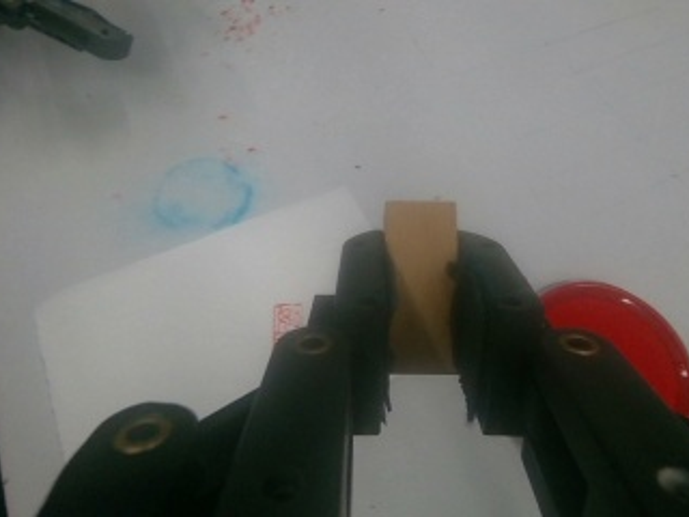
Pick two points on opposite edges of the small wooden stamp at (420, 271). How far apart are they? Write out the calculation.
Actual span ≈ 3.5 cm
Edge pixels: (420, 201), (420, 373)
Apparent span = 373 - 201 = 172 px
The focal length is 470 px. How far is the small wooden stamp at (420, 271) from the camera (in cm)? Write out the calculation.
Depth = focal length * actual span / apparent span = 470 * 3.5 / 172 = 9.6 cm
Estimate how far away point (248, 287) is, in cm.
21.2
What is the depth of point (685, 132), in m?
0.277
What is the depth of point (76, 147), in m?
0.244
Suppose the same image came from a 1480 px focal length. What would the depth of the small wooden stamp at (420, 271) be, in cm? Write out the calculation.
Depth = focal length * actual span / apparent span = 1480 * 3.5 / 172 = 30.1 cm
